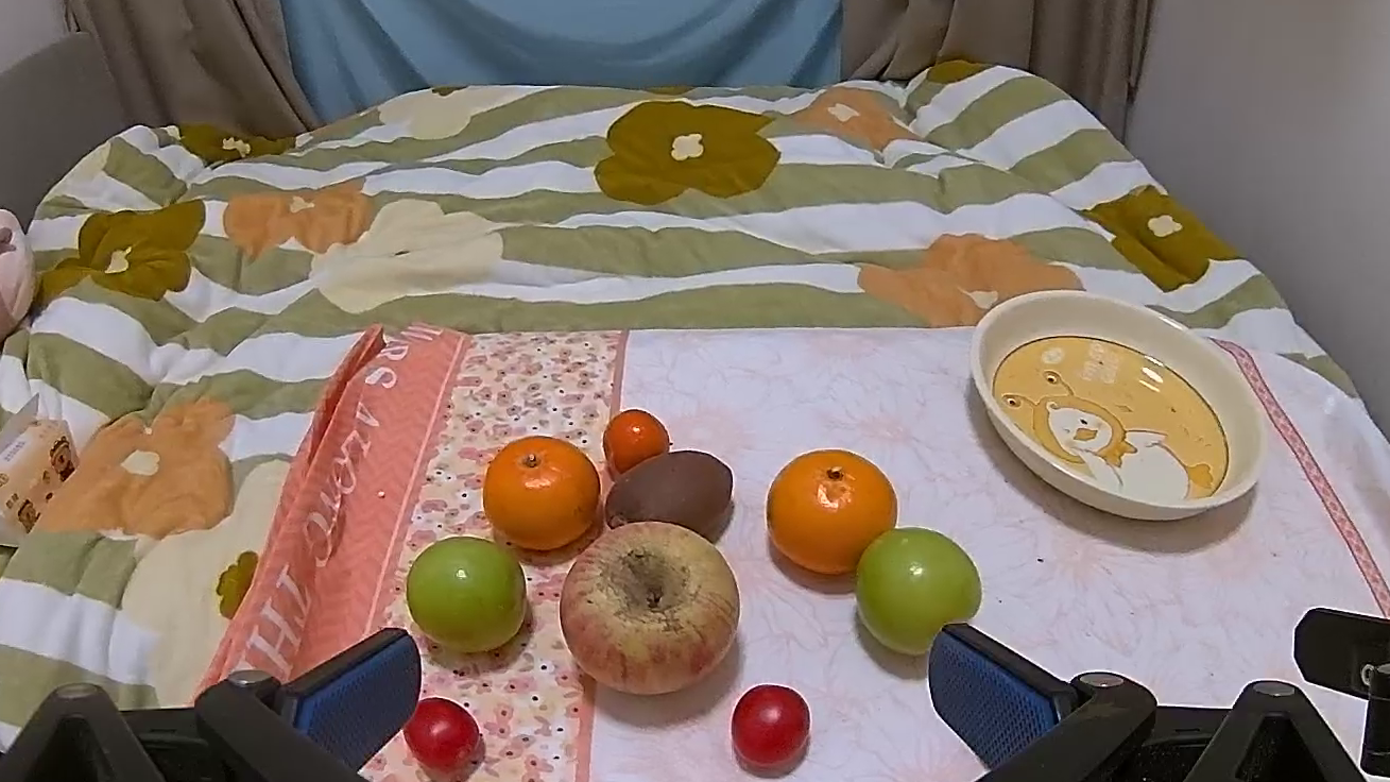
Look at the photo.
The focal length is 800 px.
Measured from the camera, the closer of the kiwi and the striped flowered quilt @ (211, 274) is the kiwi.
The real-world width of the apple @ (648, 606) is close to 7 cm.
